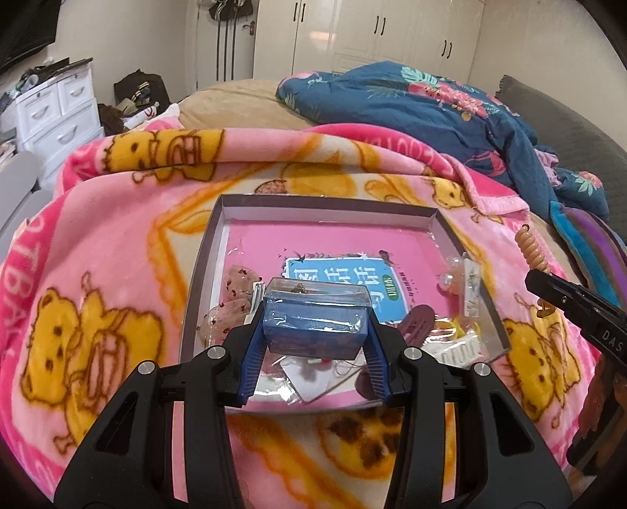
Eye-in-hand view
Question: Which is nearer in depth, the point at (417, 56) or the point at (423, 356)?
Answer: point at (423, 356)

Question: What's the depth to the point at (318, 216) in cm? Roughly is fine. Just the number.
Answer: 31

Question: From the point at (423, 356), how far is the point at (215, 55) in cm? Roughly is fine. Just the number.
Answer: 342

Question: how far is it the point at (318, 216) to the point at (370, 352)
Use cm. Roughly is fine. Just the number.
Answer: 24

